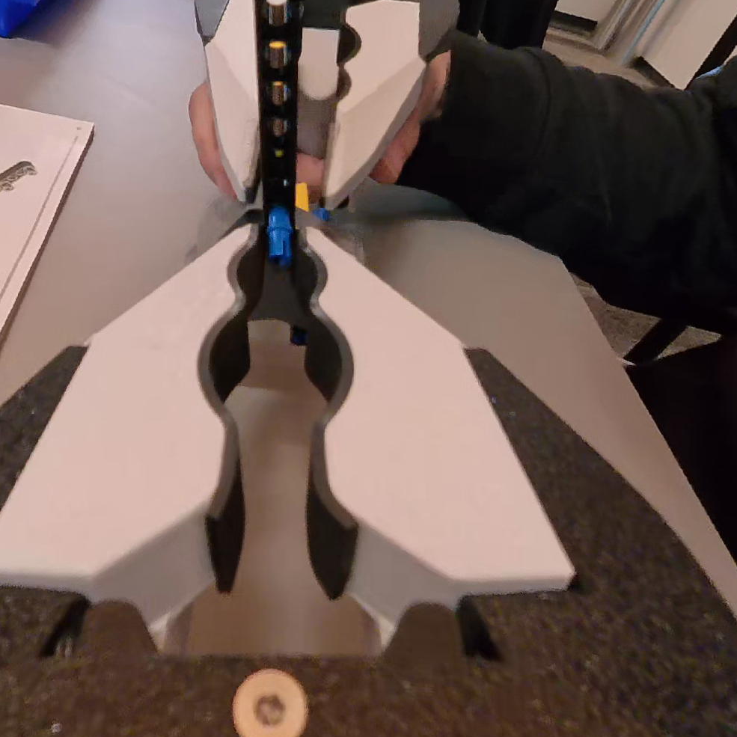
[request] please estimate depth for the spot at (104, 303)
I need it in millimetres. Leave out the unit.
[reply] 223
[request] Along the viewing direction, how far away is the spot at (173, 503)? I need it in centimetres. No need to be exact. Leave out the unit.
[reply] 7
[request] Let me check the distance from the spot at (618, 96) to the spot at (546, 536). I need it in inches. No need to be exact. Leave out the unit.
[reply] 13
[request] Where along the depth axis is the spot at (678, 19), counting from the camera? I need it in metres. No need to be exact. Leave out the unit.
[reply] 3.28
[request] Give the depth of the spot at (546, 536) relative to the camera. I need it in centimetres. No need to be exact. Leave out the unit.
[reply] 8
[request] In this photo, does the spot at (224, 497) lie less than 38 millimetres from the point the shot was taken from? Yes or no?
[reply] No
